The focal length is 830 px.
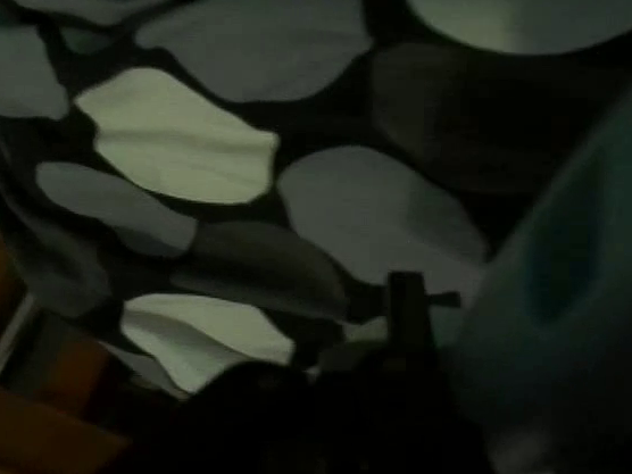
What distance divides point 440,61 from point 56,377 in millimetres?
471

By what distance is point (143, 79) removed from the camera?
13.05 inches

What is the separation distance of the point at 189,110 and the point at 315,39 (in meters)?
0.081

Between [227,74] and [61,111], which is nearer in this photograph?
[227,74]

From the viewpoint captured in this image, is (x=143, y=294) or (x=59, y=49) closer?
(x=59, y=49)

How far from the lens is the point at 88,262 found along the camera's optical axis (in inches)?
19.24

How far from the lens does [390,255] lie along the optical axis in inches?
14.34

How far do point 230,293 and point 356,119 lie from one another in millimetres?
168

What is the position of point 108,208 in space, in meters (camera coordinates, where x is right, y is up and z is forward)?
(-0.114, 0.016, 0.455)

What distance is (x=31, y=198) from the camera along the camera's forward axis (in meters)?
0.524

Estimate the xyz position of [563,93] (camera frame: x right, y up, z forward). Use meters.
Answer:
(0.078, 0.046, 0.267)

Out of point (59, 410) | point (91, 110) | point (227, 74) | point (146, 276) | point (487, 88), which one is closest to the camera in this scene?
point (487, 88)

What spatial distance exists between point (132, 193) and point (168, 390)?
181mm

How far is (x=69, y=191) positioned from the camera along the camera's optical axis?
44.7 cm

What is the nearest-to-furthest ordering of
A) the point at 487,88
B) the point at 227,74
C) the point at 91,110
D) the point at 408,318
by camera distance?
the point at 408,318, the point at 487,88, the point at 227,74, the point at 91,110

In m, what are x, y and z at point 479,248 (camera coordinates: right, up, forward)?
(0.065, -0.005, 0.336)

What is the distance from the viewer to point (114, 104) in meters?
0.356

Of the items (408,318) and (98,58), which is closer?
(408,318)

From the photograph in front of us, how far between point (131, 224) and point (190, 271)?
0.143 feet

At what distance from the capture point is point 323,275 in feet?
1.329

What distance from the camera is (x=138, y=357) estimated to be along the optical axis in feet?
1.817

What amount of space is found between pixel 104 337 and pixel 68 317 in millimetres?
26

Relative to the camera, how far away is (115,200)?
439 millimetres
